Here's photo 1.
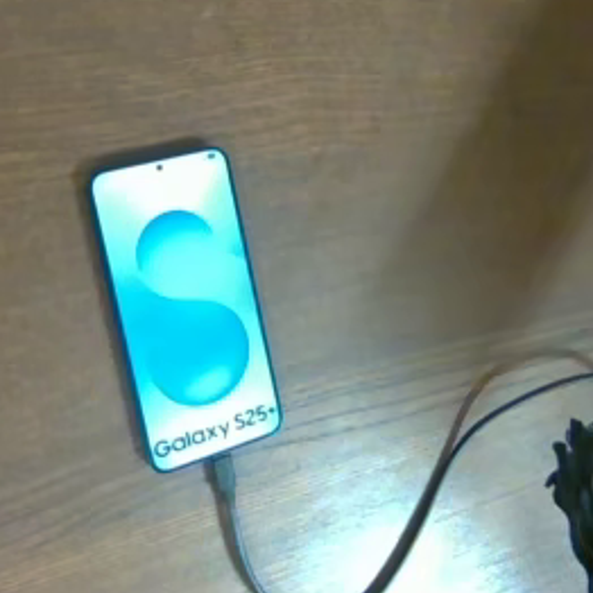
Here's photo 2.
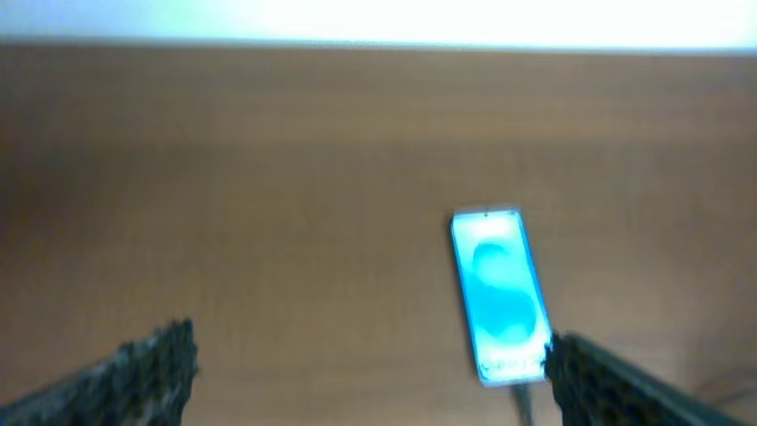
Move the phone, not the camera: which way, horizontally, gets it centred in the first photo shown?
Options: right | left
right
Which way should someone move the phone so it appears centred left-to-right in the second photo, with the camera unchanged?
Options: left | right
left
